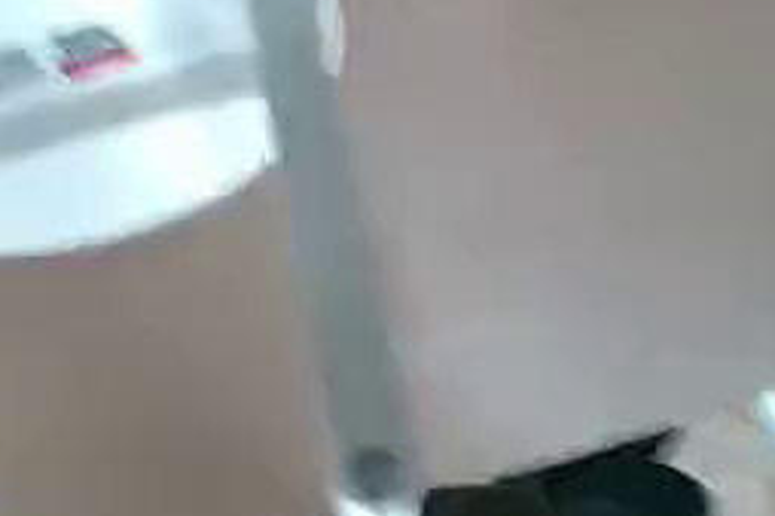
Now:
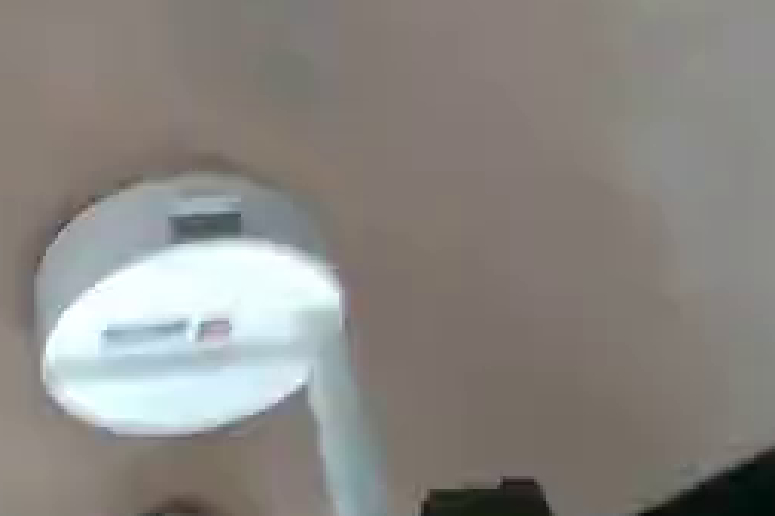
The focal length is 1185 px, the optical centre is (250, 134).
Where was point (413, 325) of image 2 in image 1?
[99, 364]
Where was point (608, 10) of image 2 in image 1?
[485, 66]
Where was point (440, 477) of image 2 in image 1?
[71, 508]
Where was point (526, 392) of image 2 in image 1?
[201, 439]
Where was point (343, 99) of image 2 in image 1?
hidden
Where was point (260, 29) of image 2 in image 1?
out of view
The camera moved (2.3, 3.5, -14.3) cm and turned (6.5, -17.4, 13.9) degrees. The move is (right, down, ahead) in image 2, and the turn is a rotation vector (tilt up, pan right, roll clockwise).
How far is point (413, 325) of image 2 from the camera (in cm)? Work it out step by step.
Match in image 1: (99, 364)
Lens distortion: small
Corrected for the turn = (99, 364) rotated by (-6.5, 17.4, -13.9) degrees = (540, 498)
Parallax in y = 498 - 325 = 173 px
Pixels from centre = 498 - 134 = 364 px
Depth = (focal length · move down - pixels from centre · move ahead) / parallax = (1185 · 3.5 - 364 · (-14.3)) / 173 = (4147.5 - (-5205.2)) / 173 = 9352.7 / 173 = 54.1 cm
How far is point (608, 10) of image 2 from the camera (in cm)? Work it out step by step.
Match in image 1: (485, 66)
Lens distortion: small
Corrected for the turn = (485, 66) rotated by (-6.5, 17.4, -13.9) degrees = (882, 93)
Parallax in x = 882 - 608 = 274 px
Pixels from centre = 882 - 250 = 632 px
Depth = (focal length · move right - pixels from centre · move ahead) / parallax = (1185 · 2.3 - 632 · (-14.3)) / 274 = (2725.5 - (-9037.6)) / 274 = 11763.1 / 274 = 42.9 cm
